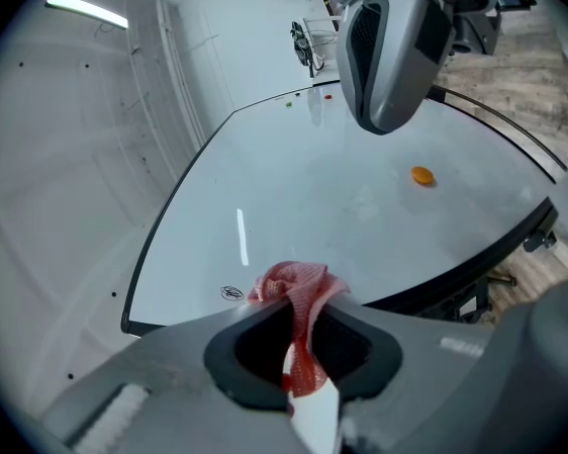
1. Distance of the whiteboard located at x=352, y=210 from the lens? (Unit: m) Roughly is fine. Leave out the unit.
0.15
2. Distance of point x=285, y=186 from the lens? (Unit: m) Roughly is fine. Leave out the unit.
0.21
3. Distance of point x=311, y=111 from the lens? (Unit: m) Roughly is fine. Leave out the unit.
0.41
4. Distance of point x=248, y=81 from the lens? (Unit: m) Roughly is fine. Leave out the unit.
1.90
